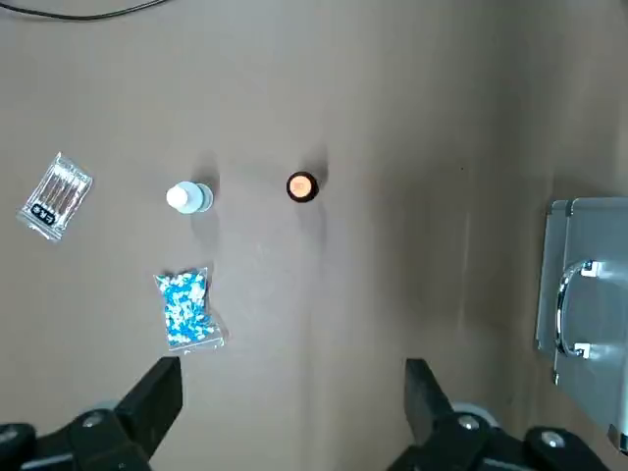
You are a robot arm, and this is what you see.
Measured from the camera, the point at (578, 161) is five hundred ninety-seven millimetres away.
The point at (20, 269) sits six hundred thirty-two millimetres from the camera.
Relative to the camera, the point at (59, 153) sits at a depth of six hundred twelve millimetres.
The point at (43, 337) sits six hundred forty-two millimetres from the camera.
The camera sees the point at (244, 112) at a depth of six hundred millimetres.
